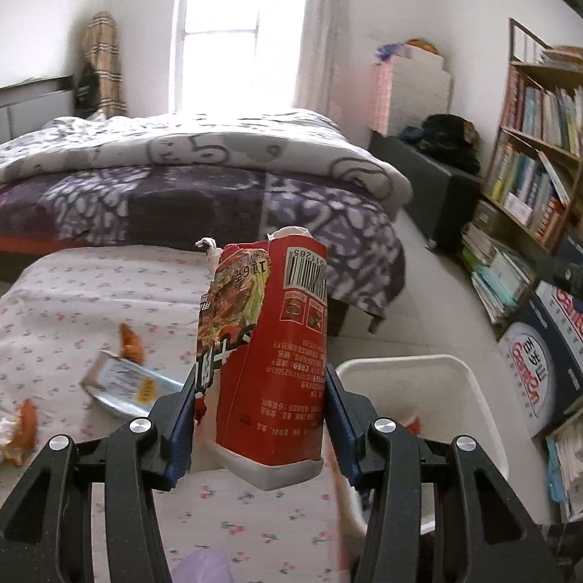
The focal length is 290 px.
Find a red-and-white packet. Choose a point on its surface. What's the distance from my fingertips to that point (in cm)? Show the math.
Where the fingertips would meet: at (263, 376), depth ≈ 13.1 cm
Red-and-white packet: at (263, 309), depth ≈ 9.6 cm
Ahead = object depth - fingertip depth = 9.6 - 13.1 = -3.5 cm
Right of the fingertips ≈ 0.0 cm
Down from the fingertips ≈ -3.2 cm
Straight-line distance = √(ahead² + right² + down²) = √((-3.5)² + 0.0² + (-3.2)²) = 4.7 cm
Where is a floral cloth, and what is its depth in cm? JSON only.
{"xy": [32, 346], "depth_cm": 29.6}
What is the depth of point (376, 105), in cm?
163.8
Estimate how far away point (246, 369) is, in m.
0.091
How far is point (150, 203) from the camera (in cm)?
48.7
